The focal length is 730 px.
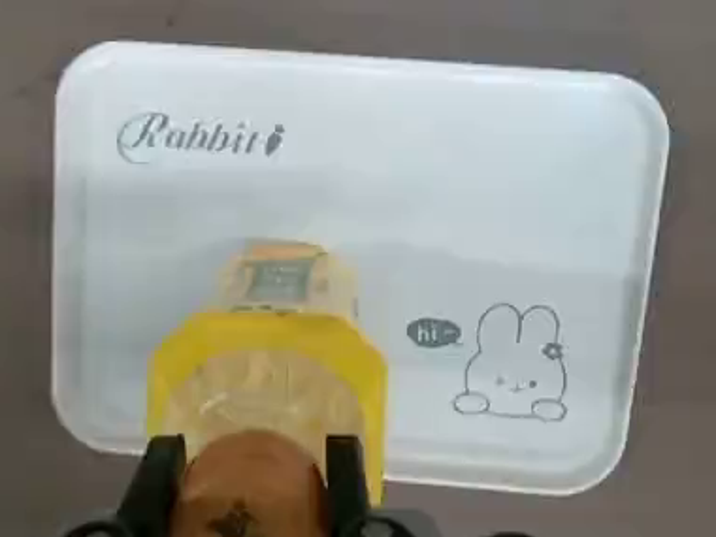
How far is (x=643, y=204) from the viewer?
378 millimetres

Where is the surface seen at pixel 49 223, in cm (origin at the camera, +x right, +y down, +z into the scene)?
(-16.6, -2.4, 38.0)

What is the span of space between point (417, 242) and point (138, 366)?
166 millimetres

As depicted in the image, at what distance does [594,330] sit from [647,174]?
3.34 inches

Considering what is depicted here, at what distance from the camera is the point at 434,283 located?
38.9cm

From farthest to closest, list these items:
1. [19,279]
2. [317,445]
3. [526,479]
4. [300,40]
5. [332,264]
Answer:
[526,479], [19,279], [300,40], [332,264], [317,445]

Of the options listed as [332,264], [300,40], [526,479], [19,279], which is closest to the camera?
[332,264]

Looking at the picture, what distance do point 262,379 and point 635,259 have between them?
0.888 feet

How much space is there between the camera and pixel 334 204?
1.242 ft

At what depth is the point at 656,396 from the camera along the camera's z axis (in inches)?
15.93

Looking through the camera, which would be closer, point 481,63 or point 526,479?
point 481,63

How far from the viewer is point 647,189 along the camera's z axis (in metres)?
0.376

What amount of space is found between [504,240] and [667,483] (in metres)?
0.162

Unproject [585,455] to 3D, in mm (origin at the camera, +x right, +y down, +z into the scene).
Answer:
(121, 99, 409)

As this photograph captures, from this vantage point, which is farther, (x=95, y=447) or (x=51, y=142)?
(x=95, y=447)

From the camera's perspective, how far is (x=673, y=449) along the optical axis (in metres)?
0.411

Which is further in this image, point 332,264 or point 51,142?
point 51,142

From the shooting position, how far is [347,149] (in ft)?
1.220

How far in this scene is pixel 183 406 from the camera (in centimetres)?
16.7

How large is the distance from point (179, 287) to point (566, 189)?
0.679 ft

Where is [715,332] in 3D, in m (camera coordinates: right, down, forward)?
(0.184, 0.032, 0.397)

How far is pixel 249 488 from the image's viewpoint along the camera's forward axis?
128mm

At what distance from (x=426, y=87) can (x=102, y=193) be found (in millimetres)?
177
